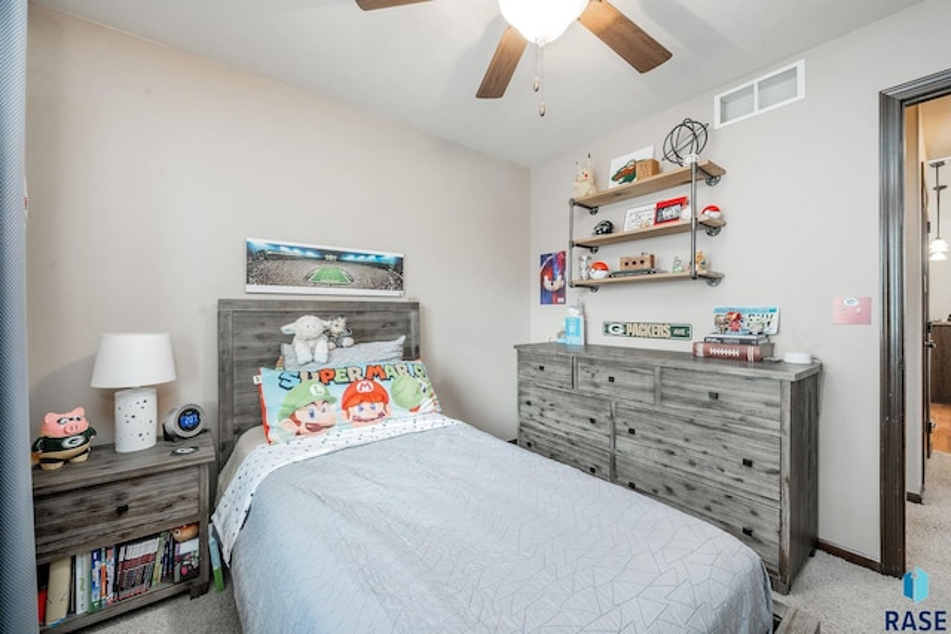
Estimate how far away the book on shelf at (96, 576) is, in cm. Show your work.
Opposite edges: (96, 549), (95, 610)
Actual size ≈ 23.8 cm
Apparent size = sqrt((96 - 95)^2 + (610 - 549)^2) = 61 px
Focal length ≈ 390 px
Distance = focal length * actual size / apparent size = 390 * 23.8 / 61 = 152.2 cm
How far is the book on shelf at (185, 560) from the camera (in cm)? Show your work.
Opposite edges: (187, 540), (187, 580)
Actual size ≈ 17.6 cm
Apparent size = 580 - 540 = 40 px
Distance = focal length * actual size / apparent size = 390 * 17.6 / 40 = 171.6 cm
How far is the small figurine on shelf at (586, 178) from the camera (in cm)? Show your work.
Opposite edges: (588, 152), (588, 196)
Actual size ≈ 32.5 cm
Apparent size = 196 - 152 = 44 px
Distance = focal length * actual size / apparent size = 390 * 32.5 / 44 = 288.1 cm
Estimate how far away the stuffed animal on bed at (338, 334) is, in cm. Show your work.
Opposite edges: (340, 316), (340, 348)
Actual size ≈ 19.3 cm
Apparent size = 348 - 316 = 32 px
Distance = focal length * actual size / apparent size = 390 * 19.3 / 32 = 235.2 cm
